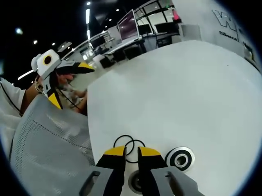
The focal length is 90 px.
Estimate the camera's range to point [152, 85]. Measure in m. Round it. Point [152, 85] sits about 0.24 m away.
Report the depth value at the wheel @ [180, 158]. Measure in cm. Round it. Its depth is about 9 cm.
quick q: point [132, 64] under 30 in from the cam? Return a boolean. true
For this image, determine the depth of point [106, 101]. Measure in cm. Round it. Somewhere near 27 cm.
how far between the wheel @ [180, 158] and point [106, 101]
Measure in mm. About 248 mm apart.
